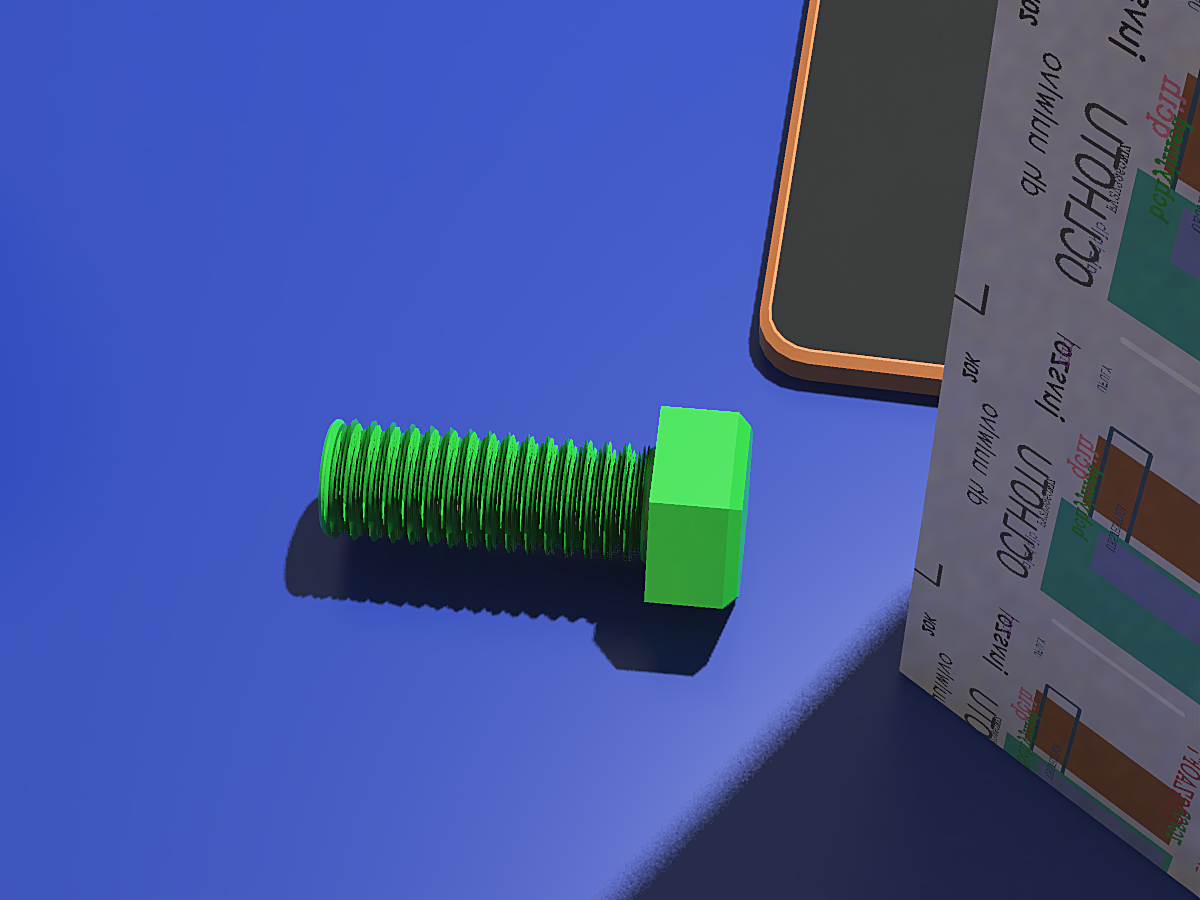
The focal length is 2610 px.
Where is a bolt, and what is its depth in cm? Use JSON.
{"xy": [557, 496], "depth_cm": 41.7}
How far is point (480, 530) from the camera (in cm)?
42.4
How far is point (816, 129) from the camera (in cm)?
47.5
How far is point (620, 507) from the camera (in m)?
0.415
